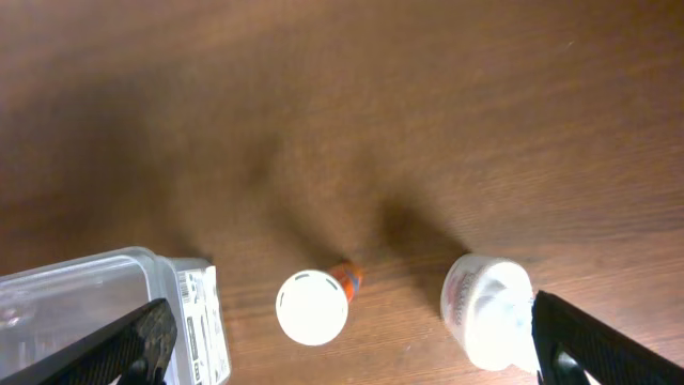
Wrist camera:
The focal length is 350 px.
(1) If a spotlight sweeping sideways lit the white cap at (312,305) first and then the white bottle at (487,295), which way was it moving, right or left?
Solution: Right.
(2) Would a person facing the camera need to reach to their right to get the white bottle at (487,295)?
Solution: No.
